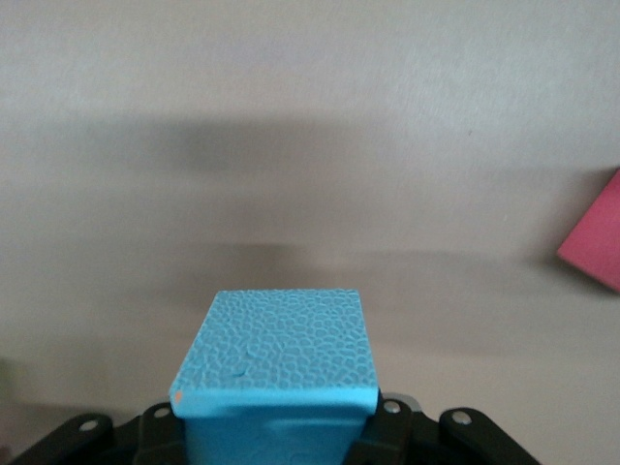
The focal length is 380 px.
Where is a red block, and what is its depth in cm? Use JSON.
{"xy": [591, 247], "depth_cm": 20.7}
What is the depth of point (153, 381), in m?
0.280
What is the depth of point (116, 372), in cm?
28.0
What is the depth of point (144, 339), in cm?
27.0
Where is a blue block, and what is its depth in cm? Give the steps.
Position in the image: (274, 387)
Endpoints: (176, 377), (376, 377)
Apparent span = 376 - 176 = 200 px
True span ≈ 5.8 cm
Distance = focal length * true span / apparent span = 380 * 5.8 / 200 = 11.0 cm
